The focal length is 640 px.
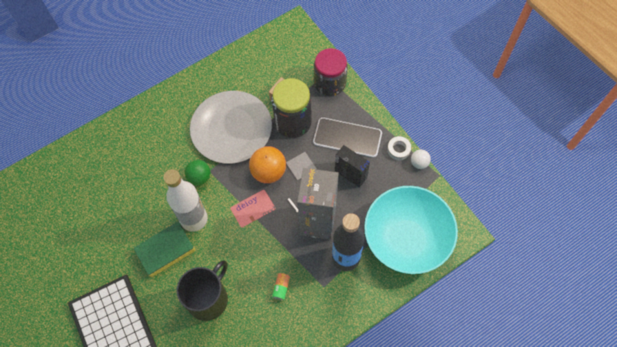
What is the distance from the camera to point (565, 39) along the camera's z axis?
8.130 feet

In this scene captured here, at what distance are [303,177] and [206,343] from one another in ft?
1.306

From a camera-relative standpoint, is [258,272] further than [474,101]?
No

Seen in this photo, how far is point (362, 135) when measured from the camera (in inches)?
57.72

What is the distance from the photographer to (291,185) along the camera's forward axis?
1428 millimetres

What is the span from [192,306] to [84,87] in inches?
55.05

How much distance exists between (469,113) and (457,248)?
3.589 feet

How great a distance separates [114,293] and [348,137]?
61.2 centimetres

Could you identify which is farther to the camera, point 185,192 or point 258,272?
point 258,272

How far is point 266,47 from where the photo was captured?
62.14 inches

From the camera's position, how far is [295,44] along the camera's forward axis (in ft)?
5.185

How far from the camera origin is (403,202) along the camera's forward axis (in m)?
1.382

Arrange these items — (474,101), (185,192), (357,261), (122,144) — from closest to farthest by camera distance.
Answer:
(185,192) < (357,261) < (122,144) < (474,101)

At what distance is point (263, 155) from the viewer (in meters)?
1.376

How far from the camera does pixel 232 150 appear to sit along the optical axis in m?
1.458

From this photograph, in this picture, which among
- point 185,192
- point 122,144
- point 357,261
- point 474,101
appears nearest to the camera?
point 185,192

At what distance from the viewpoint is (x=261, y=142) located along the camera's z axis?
57.39 inches

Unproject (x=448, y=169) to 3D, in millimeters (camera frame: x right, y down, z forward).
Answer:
(497, -13, 2264)

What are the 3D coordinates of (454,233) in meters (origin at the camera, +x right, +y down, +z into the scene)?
(0.301, 0.123, 1.321)

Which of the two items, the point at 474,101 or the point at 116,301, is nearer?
the point at 116,301

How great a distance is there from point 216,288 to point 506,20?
5.734ft

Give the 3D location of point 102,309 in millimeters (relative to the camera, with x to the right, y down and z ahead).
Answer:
(-421, 278, 1306)

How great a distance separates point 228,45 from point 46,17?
121.8 cm
